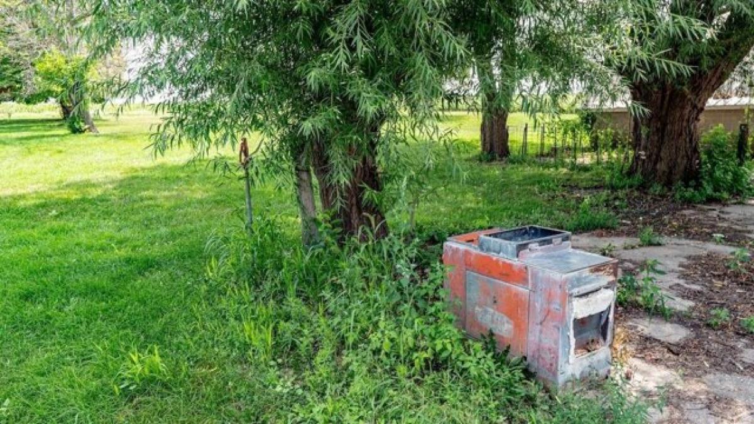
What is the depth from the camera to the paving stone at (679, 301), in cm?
339.5
